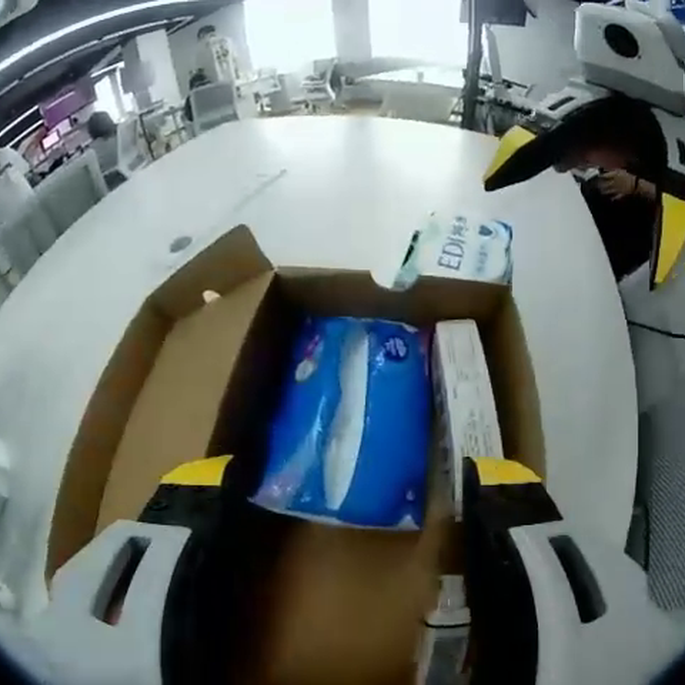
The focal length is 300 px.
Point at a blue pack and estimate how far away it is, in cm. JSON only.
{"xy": [350, 431], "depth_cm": 15.1}
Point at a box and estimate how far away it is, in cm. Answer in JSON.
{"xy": [467, 431], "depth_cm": 14.2}
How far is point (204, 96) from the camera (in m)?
1.902
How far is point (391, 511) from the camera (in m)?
0.130
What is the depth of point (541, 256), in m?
0.311
